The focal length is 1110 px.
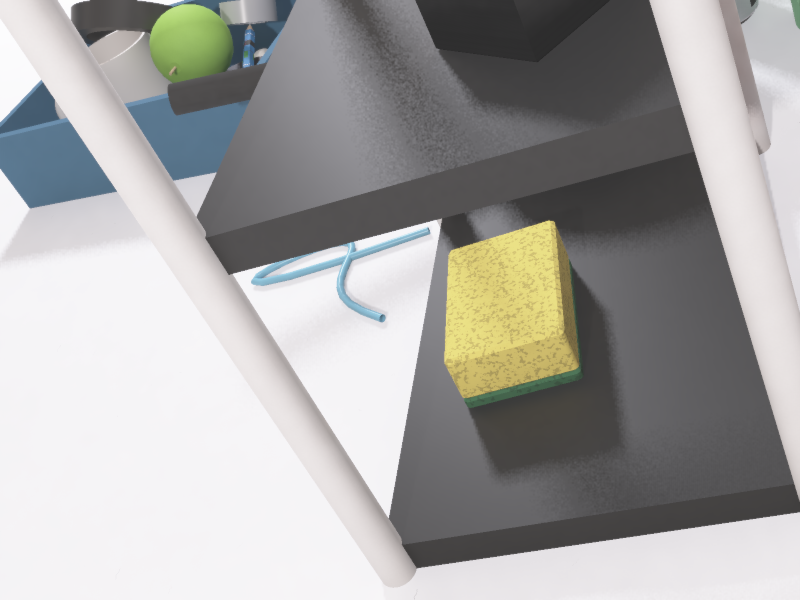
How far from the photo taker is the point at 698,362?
50.7cm

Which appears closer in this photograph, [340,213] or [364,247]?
[340,213]

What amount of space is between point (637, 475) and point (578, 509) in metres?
0.029

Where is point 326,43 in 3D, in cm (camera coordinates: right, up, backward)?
(-3.2, 11.3, -48.8)

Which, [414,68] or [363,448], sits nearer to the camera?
[414,68]

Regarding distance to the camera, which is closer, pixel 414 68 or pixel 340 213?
pixel 340 213

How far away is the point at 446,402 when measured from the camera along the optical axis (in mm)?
556

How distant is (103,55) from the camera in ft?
3.354

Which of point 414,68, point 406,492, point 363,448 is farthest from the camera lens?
point 363,448

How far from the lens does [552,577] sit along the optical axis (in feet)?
1.546

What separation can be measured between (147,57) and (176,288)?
0.282m

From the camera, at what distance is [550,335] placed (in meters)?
0.513

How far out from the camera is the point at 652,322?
539 mm

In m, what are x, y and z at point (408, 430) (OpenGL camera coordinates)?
(0.004, -0.065, -0.552)

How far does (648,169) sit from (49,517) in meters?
0.403

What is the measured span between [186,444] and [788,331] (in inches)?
15.00

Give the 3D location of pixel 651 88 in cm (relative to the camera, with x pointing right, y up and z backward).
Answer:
(7.9, 6.7, -34.9)

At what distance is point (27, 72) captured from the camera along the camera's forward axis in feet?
4.445

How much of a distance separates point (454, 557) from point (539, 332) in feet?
0.360

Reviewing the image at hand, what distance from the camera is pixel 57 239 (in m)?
0.943

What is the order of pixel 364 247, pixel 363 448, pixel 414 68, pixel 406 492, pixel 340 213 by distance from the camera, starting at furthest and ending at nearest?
pixel 364 247
pixel 363 448
pixel 406 492
pixel 414 68
pixel 340 213

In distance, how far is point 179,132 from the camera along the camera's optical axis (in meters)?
0.897

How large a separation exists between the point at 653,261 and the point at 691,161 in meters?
0.086
